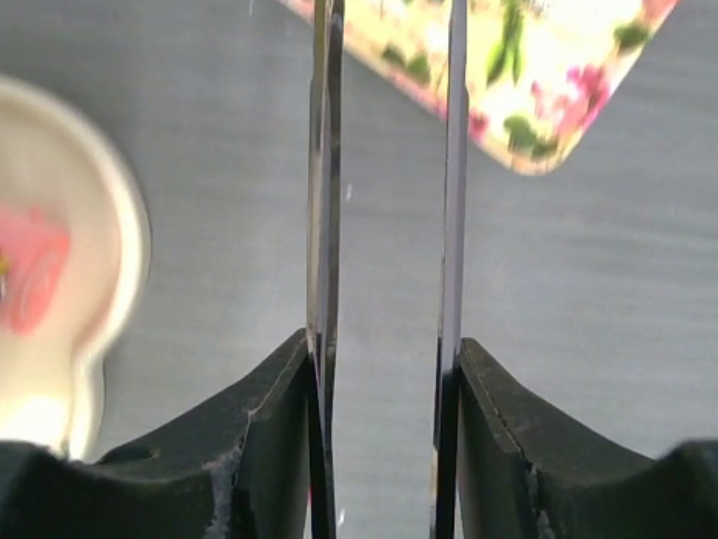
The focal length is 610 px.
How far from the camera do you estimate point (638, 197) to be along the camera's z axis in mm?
341

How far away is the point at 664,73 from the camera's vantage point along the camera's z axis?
1.087 feet

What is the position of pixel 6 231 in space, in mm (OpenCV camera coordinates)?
(-162, -17, 287)

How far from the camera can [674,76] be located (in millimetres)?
332

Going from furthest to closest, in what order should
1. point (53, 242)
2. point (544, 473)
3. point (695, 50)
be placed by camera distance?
point (695, 50) > point (53, 242) > point (544, 473)

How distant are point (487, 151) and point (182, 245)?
0.575 ft

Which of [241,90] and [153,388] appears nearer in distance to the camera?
[241,90]

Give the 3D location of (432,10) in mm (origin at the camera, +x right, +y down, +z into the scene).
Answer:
(39, -137, 317)

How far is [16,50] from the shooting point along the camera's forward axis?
1.030 feet

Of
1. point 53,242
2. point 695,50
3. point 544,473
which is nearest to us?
point 544,473

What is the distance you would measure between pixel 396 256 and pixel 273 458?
10.00 inches

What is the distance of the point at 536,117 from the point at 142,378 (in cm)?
26.3

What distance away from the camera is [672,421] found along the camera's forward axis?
363mm

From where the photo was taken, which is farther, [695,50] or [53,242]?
[695,50]

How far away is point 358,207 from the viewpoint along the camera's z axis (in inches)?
13.18

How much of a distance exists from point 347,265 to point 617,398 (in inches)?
7.26

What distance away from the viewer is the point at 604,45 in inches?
12.75

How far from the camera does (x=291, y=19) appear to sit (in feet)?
1.043

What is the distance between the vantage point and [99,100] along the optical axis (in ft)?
1.049

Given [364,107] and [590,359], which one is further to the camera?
[590,359]

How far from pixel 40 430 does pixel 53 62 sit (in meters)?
0.196

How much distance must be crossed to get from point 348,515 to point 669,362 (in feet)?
0.709

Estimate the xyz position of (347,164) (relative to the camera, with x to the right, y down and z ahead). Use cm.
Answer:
(-0.6, -5.7, 33.1)
